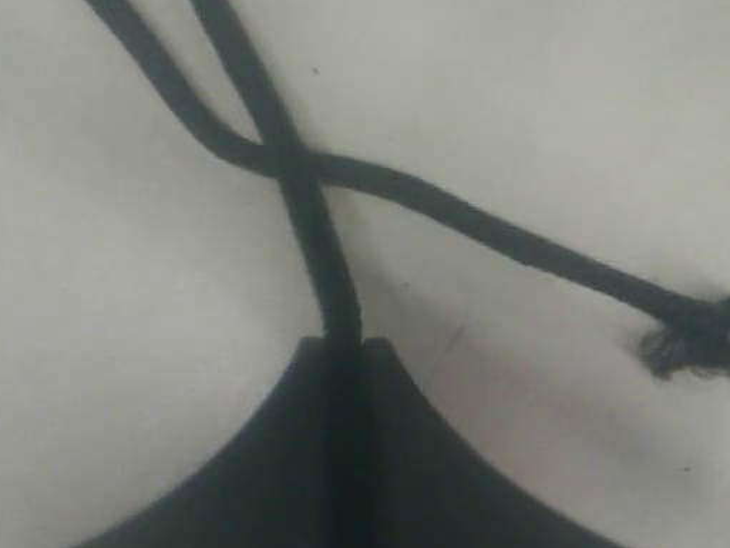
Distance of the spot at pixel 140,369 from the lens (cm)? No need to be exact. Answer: 14 centimetres
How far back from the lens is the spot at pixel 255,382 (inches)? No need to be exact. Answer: 6 inches
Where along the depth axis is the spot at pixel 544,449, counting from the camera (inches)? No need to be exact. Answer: 6 inches
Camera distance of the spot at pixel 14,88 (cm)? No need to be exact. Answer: 15 centimetres
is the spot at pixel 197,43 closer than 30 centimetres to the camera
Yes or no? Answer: Yes
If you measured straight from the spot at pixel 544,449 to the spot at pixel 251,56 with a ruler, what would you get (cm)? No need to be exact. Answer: 10 centimetres
